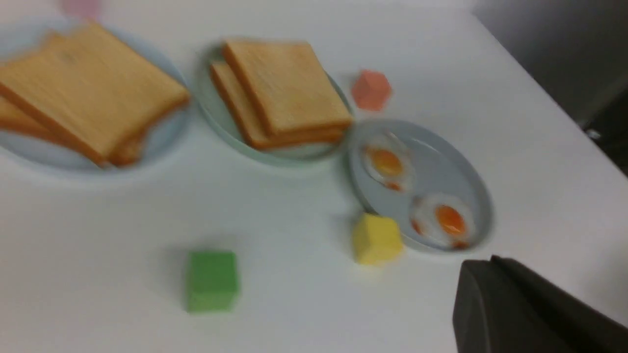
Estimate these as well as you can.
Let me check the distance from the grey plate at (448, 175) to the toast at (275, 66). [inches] 10 inches
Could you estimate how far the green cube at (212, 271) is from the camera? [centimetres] 33 centimetres
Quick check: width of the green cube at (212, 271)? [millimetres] 37 millimetres
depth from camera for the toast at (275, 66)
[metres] 0.48 metres
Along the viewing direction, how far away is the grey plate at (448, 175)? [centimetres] 56 centimetres
